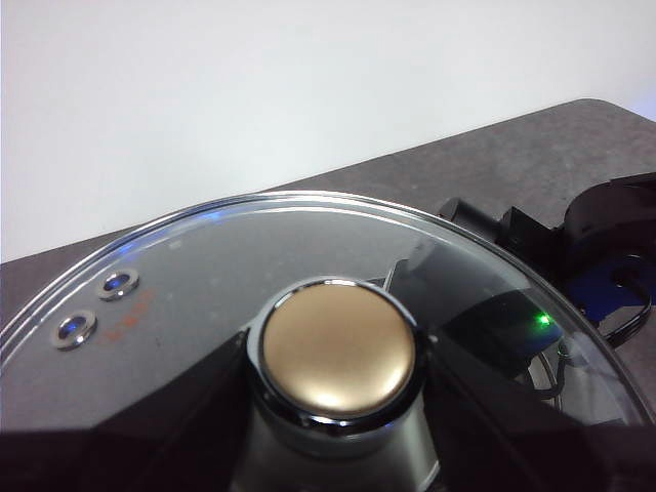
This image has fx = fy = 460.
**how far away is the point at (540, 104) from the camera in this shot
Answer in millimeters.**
1088 millimeters.

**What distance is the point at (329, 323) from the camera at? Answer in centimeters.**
11.6 centimeters from the camera.

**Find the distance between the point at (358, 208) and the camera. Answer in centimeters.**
Approximately 22.8 centimeters.

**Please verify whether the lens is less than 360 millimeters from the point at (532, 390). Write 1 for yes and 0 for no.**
1

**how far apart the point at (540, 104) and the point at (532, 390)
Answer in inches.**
My estimate is 42.1 inches.

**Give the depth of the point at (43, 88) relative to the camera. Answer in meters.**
0.651 meters.

